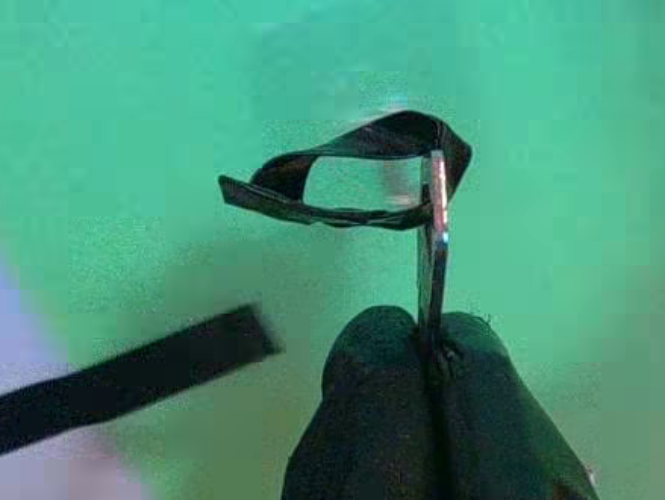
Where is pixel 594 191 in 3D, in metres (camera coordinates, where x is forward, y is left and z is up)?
(0.154, -0.066, 0.015)

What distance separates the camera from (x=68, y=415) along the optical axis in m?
0.15

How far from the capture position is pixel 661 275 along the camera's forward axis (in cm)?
16.6

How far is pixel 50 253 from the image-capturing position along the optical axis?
136 millimetres

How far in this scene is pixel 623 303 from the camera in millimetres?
167

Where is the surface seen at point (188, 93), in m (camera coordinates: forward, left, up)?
(0.129, 0.029, 0.032)

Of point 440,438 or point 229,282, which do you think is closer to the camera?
point 440,438

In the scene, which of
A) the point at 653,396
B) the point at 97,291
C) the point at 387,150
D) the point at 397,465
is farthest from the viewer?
the point at 653,396

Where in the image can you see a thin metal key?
(433,250)

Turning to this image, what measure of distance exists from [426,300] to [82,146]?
0.08m

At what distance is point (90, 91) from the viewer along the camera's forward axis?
126 mm

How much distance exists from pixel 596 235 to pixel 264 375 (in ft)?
0.30

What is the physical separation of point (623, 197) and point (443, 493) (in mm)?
118

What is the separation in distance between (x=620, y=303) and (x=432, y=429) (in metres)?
0.12

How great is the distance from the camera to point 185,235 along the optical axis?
0.14 metres

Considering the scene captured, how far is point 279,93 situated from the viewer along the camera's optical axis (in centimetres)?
13.2

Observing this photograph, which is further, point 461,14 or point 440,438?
point 461,14

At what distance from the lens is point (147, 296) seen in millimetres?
143
